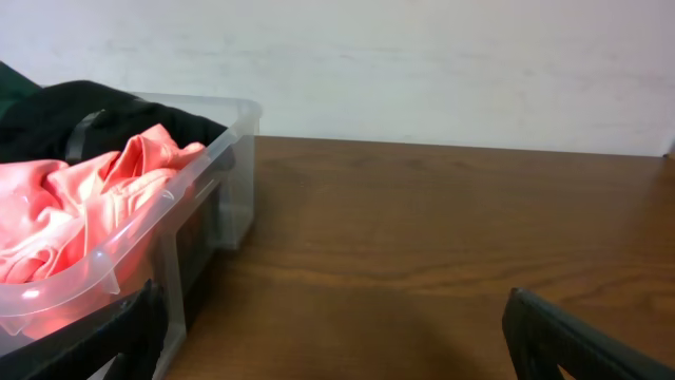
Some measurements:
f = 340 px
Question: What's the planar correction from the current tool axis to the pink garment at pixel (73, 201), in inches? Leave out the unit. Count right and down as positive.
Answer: -7.1, 1.3

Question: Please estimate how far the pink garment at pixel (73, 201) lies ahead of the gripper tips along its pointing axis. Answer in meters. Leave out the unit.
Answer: 0.136

